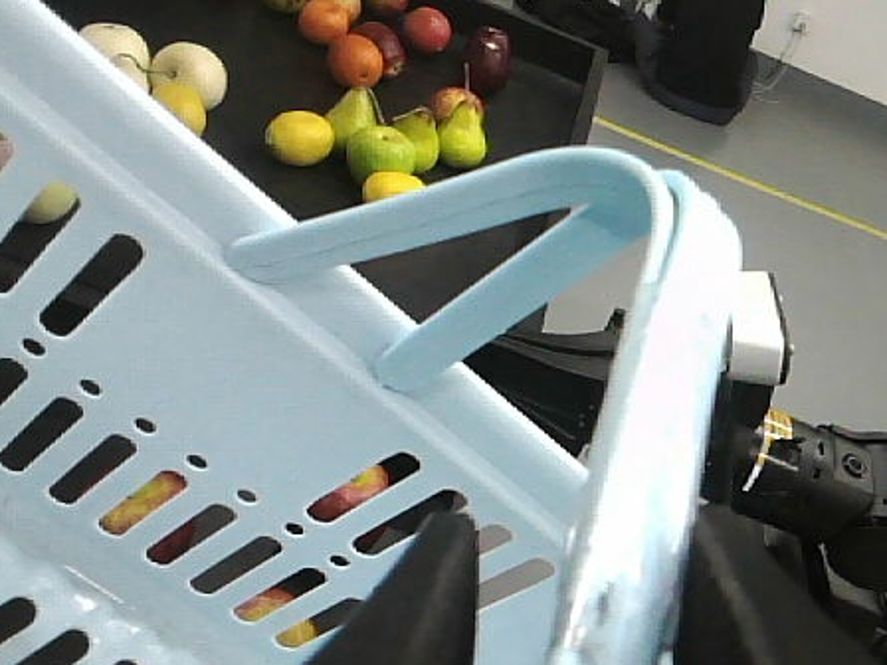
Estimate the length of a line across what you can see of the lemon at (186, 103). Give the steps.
True size: about 6.6 cm
Endpoints: (161, 82), (204, 119)
Size in pixels = sqrt((204 - 161)^2 + (119 - 82)^2) = 57 px
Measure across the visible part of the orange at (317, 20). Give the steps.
True size: about 7.5 cm
Endpoints: (297, 20), (349, 20)
Size in pixels = 349 - 297 = 52 px
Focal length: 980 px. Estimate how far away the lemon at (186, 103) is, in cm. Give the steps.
Depth = focal length * true size / size in pixels = 980 * 6.6 / 57 = 113.5 cm
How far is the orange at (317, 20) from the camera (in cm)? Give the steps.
Depth = focal length * true size / size in pixels = 980 * 7.5 / 52 = 141.3 cm
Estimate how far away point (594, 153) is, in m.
0.165
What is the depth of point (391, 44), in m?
1.464
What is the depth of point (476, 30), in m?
1.758
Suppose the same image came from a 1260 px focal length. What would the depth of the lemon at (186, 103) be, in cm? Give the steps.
Depth = focal length * true size / size in pixels = 1260 * 6.6 / 57 = 145.9 cm
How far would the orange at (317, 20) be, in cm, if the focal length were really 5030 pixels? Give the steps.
Depth = focal length * true size / size in pixels = 5030 * 7.5 / 52 = 725.5 cm
